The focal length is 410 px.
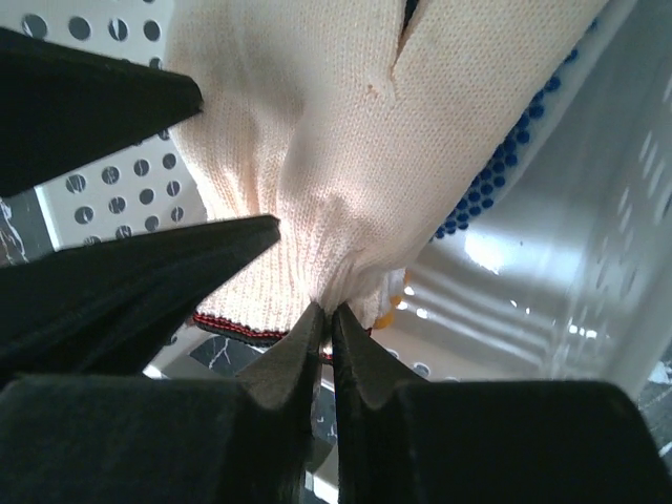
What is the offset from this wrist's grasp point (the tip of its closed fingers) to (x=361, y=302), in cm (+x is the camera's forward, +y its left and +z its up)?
(-0.8, -1.1, 0.4)

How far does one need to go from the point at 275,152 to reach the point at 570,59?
0.084m

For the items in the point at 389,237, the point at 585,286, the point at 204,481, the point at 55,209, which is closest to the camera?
the point at 204,481

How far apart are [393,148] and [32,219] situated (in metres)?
0.444

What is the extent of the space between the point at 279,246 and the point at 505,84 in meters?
0.080

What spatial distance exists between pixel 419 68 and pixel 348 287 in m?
0.067

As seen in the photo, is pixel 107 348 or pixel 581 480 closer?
pixel 581 480

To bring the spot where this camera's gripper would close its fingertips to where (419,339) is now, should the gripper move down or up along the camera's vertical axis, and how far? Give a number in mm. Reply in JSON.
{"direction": "down", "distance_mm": 20}

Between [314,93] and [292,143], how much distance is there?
0.016 metres

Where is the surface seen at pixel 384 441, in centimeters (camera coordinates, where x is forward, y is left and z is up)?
(4.0, -0.5, -1.8)

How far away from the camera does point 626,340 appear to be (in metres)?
0.074

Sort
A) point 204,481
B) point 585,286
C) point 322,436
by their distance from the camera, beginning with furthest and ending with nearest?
point 322,436, point 585,286, point 204,481

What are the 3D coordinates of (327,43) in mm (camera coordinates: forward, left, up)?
(103, 2, 54)

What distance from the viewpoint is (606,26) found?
10.0 cm

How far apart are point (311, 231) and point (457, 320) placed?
0.087m

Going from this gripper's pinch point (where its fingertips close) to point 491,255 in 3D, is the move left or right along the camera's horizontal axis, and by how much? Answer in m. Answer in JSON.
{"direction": "right", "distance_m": 0.062}

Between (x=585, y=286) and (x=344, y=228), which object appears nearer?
(x=344, y=228)

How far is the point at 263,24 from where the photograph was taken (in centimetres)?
11.2

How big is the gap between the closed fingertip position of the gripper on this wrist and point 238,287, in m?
0.034

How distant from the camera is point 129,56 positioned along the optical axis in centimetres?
18.0

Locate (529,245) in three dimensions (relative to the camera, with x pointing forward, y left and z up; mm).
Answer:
(148, -70, 4)

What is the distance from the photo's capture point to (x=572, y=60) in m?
0.103

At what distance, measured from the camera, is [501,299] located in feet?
0.534

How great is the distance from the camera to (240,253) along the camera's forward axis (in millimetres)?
106

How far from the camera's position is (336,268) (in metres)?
0.126

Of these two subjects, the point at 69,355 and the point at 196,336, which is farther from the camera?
the point at 196,336

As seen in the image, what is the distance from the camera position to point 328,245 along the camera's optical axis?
0.406 ft
